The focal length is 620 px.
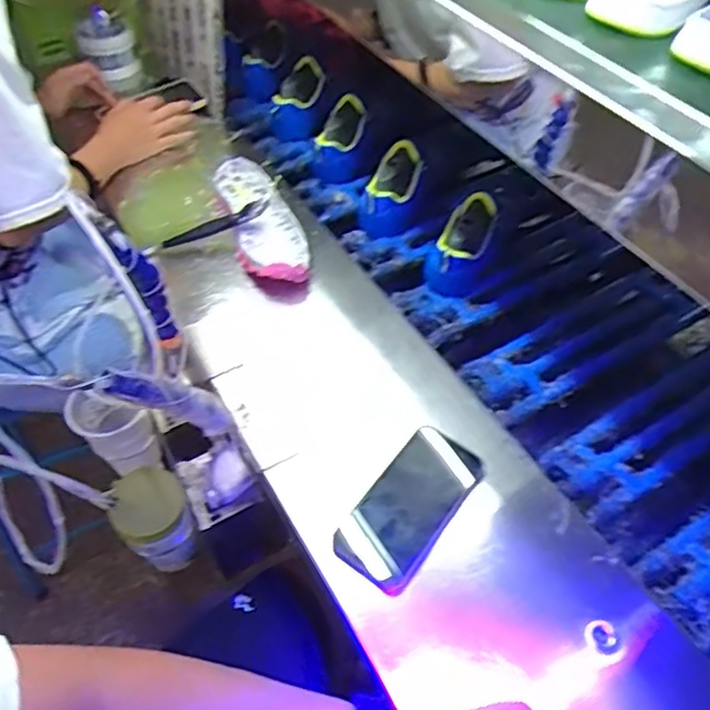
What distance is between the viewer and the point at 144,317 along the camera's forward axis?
0.55 metres

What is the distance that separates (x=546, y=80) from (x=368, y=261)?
1.971 feet

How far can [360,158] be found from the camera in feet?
3.28

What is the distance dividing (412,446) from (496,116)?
827 millimetres

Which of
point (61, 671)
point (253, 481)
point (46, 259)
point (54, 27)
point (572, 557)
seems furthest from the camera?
point (54, 27)

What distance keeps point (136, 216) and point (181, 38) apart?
37.5 cm

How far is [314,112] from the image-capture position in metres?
1.09

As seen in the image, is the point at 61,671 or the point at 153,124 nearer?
the point at 61,671

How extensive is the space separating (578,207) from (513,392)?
0.41 metres

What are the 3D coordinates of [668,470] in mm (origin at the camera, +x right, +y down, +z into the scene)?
(347, 128, 692)

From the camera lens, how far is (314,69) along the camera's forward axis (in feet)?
3.41

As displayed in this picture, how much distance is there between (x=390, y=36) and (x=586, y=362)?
2.283 ft

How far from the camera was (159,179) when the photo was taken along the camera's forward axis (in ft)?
3.36

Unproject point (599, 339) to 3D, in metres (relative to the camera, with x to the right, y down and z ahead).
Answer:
(0.319, -0.020, 0.815)

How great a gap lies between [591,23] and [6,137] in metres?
0.65

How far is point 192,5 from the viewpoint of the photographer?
1.02 metres

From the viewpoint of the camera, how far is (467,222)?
2.707 feet

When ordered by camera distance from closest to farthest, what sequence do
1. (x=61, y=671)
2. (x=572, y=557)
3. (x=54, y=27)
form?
(x=61, y=671)
(x=572, y=557)
(x=54, y=27)

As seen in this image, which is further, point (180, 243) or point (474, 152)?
point (474, 152)

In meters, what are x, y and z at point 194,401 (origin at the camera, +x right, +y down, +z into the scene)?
(-0.158, 0.046, 0.613)

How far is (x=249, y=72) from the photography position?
1.09 metres

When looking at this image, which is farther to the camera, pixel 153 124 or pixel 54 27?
pixel 54 27

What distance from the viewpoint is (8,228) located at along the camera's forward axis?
0.77 m
